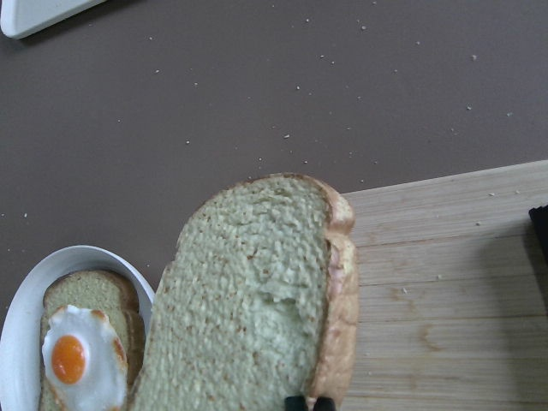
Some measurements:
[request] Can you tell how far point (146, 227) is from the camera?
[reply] 14.3 in
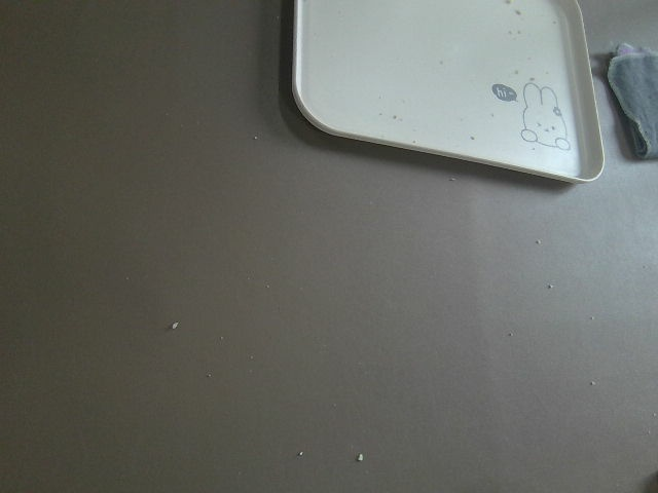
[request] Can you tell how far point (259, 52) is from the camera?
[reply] 13.4 in
